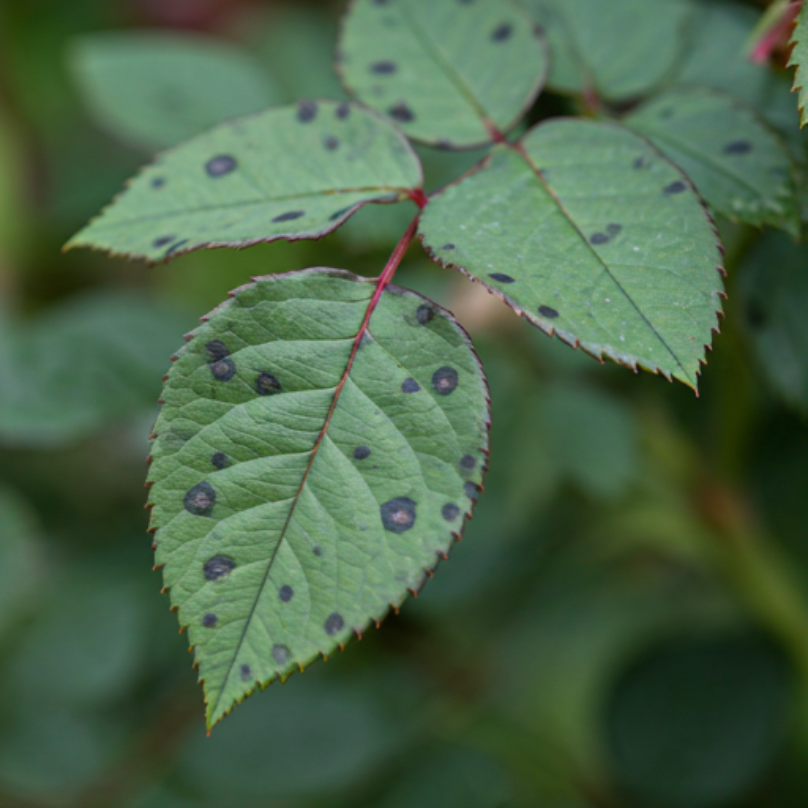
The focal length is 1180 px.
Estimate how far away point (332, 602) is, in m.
0.13
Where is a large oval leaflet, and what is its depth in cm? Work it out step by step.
Pixel: (310, 471)
Edge pixels: (209, 723), (389, 288)
Size in pixels = √((389 − 209)² + (723 − 288)²) = 471 px
True size ≈ 5.2 cm
Distance from the camera = focal length × true size / size in pixels = 1180 × 5.2 / 471 = 13.0 cm
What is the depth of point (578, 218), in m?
0.14
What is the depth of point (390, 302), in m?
0.14
